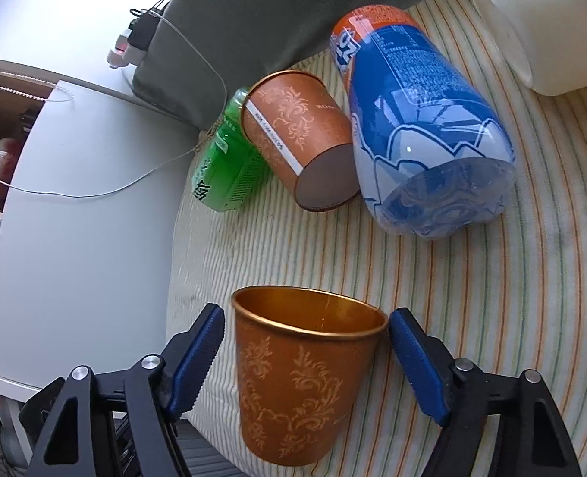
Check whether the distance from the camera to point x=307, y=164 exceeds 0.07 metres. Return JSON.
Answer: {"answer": true}
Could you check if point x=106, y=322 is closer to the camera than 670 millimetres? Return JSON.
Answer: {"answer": true}
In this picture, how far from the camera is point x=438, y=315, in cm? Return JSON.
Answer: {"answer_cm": 11.1}
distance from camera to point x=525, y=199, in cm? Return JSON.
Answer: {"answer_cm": 8.7}
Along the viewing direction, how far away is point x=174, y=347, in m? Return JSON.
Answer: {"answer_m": 0.082}
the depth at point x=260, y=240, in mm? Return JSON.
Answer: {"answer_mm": 249}
